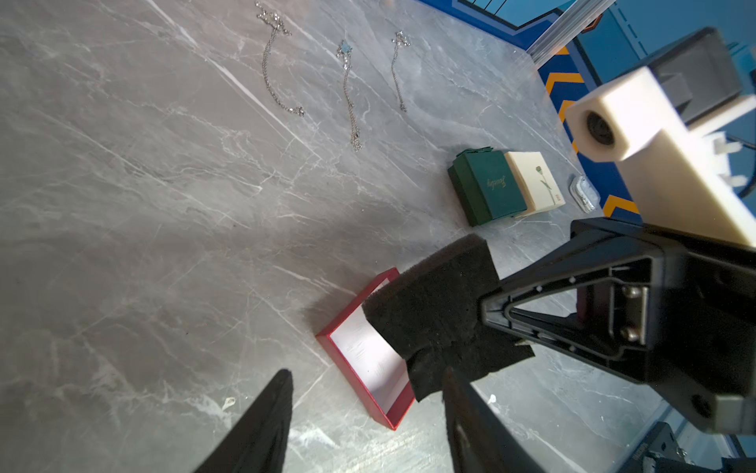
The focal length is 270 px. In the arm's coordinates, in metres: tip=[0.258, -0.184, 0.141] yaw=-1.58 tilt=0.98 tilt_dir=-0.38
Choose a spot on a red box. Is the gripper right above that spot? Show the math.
Red box: at (374, 368)
Going straight down, the gripper lands at: (289, 369)
Gap right in the image: about 0.072 m
Gap up in the image: about 0.000 m
Image right, in the arm's axes = (cos(yaw), sin(yaw)) = (cos(-1.58), sin(-1.58)) = (-0.009, -1.000)
Image up, in the arm's axes = (-sin(yaw), cos(yaw)) = (1.000, -0.009)
Move = gap right * image right + gap up * image up = 0.072 * (-0.009, -1.000) + 0.000 * (1.000, -0.009) = (-0.001, -0.072) m
Target = tip + move = (0.258, -0.184) + (-0.001, -0.072) = (0.257, -0.256) m
Length of the move = sqrt((-0.001)^2 + (-0.072)^2) = 0.072 m
Lined up (within 0.02 m)? 0.072 >= 0.02, so no
